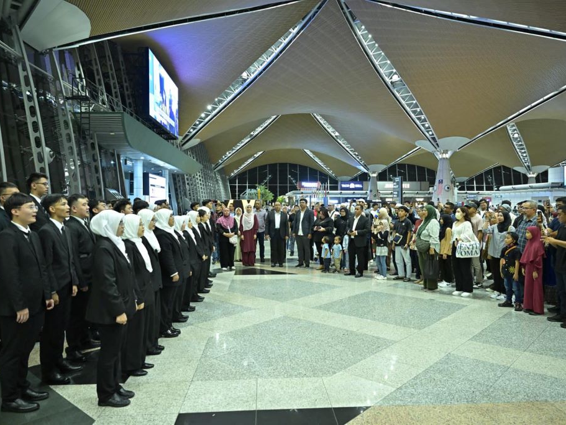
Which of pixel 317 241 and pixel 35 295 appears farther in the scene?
pixel 317 241

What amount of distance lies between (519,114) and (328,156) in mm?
27553

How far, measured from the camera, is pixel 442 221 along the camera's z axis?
7.64 metres

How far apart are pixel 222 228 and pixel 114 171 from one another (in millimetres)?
6004

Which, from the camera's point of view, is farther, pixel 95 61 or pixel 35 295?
pixel 95 61

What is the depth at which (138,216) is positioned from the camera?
3.37 metres

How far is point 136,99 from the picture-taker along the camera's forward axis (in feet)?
54.2

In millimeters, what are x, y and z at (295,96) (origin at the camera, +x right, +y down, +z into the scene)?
(762, -7045, 23176)

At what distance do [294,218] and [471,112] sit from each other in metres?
17.0

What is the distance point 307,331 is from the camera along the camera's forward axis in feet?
16.0

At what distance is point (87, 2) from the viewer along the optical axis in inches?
357

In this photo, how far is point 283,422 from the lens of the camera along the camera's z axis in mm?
2741

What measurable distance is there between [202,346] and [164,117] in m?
13.9

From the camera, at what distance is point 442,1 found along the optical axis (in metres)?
12.6

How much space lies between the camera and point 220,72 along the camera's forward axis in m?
19.0

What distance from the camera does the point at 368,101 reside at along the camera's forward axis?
932 inches

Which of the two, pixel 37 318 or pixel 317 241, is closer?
pixel 37 318

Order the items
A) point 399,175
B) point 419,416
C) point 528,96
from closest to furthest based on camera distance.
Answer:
point 419,416 < point 528,96 < point 399,175

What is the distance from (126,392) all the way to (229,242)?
7365mm

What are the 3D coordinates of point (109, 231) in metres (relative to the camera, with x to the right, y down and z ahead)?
(-1.35, 0.14, 3.01)

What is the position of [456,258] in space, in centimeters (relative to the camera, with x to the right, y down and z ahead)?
(327, 87, 714)

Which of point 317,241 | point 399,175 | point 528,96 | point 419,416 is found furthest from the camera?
point 399,175

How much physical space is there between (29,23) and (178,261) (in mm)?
7416
